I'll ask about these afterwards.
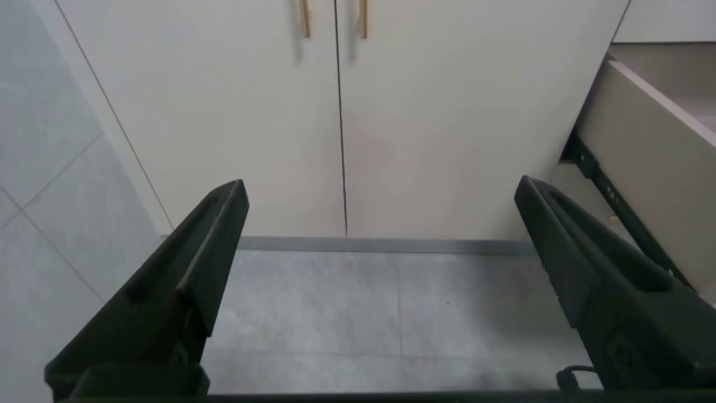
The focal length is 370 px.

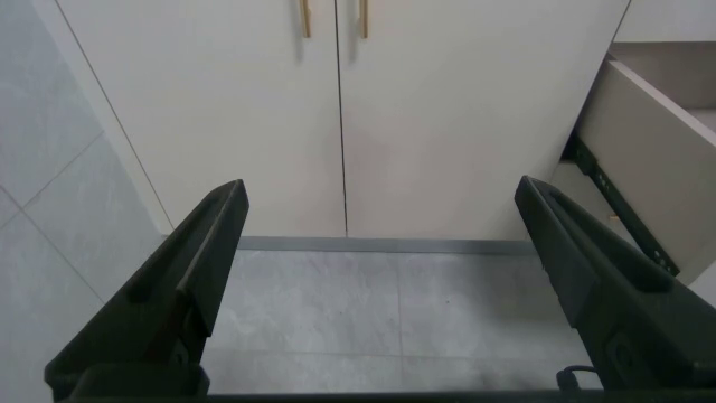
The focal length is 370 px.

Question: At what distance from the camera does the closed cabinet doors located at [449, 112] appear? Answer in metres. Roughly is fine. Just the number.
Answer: 0.63

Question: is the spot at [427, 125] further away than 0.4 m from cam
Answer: yes

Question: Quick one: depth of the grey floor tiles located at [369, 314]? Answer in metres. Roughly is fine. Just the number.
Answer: 0.86

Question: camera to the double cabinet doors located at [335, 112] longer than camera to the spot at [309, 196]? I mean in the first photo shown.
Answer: no

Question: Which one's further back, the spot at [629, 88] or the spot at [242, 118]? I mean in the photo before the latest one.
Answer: spot at [242, 118]

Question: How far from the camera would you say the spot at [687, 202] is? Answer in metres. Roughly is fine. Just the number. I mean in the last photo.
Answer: 0.44

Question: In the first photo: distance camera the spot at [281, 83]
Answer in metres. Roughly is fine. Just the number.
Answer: 0.60

